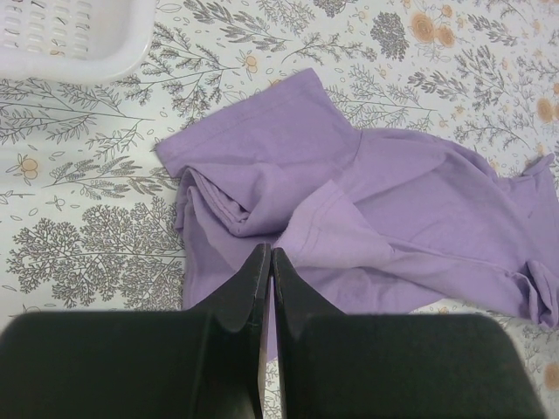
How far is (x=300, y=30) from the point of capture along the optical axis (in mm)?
372

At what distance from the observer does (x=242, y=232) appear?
29.9 centimetres

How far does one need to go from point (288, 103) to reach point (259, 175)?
0.095m

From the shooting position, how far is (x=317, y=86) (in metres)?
0.370

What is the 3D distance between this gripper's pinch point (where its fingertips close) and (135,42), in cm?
15.5

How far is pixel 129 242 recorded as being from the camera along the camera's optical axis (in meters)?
0.291

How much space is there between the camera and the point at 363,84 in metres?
0.399

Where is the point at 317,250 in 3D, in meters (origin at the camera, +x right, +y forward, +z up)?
(0.038, 0.288, -0.031)

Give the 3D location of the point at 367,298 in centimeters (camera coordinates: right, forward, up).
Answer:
(10.0, 36.2, -9.1)

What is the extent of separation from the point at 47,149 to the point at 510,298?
556mm

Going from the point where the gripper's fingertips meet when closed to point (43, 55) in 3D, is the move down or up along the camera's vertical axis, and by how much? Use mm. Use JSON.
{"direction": "up", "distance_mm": 105}

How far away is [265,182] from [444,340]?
0.920 feet

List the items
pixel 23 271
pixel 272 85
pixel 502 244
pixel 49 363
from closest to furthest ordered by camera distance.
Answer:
1. pixel 49 363
2. pixel 23 271
3. pixel 272 85
4. pixel 502 244

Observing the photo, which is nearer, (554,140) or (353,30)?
(353,30)

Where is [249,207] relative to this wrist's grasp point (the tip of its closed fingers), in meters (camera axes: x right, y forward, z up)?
(-0.020, 0.160, 0.023)

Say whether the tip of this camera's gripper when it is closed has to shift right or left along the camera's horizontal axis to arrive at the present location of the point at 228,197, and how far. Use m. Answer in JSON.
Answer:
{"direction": "left", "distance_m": 0.038}

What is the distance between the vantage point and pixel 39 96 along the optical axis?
27.3 cm

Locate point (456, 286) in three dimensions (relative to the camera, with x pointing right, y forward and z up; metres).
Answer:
(0.220, 0.407, -0.089)

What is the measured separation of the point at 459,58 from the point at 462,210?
0.213m

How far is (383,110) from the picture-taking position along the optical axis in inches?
16.05

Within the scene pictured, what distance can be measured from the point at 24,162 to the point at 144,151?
91mm

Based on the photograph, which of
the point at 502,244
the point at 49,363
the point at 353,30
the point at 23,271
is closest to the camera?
the point at 49,363

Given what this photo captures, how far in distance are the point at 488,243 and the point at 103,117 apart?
0.483 m

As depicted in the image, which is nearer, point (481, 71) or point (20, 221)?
point (20, 221)

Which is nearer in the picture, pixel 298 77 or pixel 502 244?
pixel 298 77

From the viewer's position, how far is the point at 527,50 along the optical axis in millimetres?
527

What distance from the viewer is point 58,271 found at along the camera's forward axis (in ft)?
0.885
